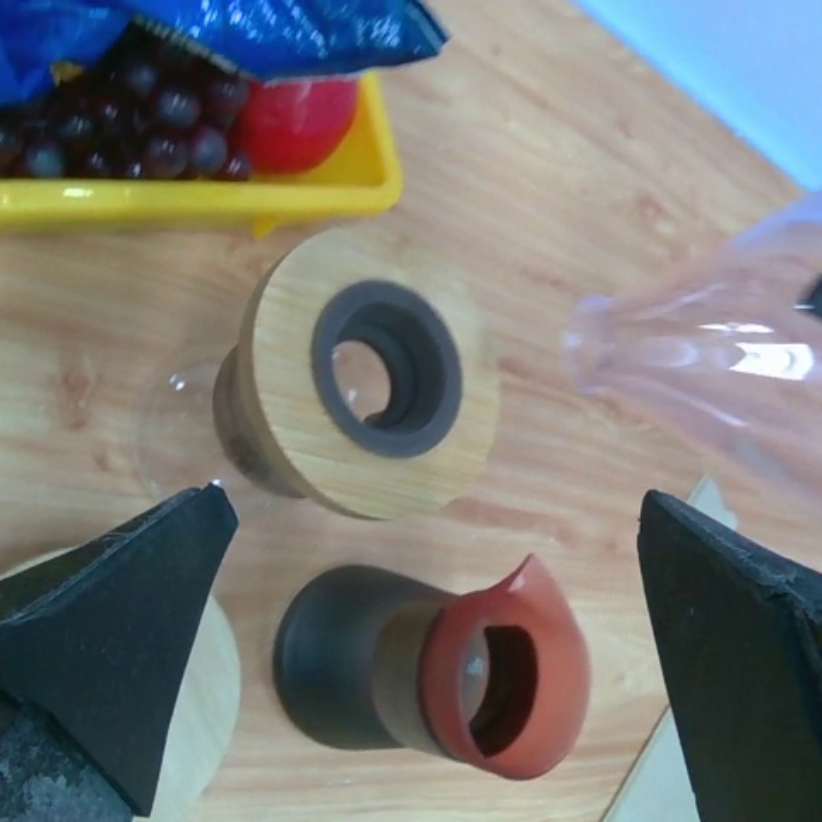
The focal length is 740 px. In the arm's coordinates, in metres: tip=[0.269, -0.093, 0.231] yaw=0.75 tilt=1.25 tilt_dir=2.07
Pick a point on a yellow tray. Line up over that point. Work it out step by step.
Yellow tray: at (350, 187)
Going straight down, the gripper lands at: (115, 565)
Error right in the picture: about 0.069 m
Error up in the picture: about 0.178 m
Picture right, in the arm's axes = (cos(yaw), sin(yaw)) = (cos(0.75), sin(0.75)) = (0.732, 0.682)
Picture up, in the arm's axes = (-sin(yaw), cos(yaw)) = (-0.682, 0.732)
Move = error right * picture right + error up * picture up = 0.069 * (0.732, 0.682) + 0.178 * (-0.682, 0.732) = (-0.071, 0.177) m
New position = tip + move = (0.269, -0.093) + (-0.071, 0.177) = (0.198, 0.084) m
Distance to move = sqrt((-0.071)^2 + 0.177^2) = 0.191 m
Already lined up (within 0.02 m)? 0.191 >= 0.02, so no
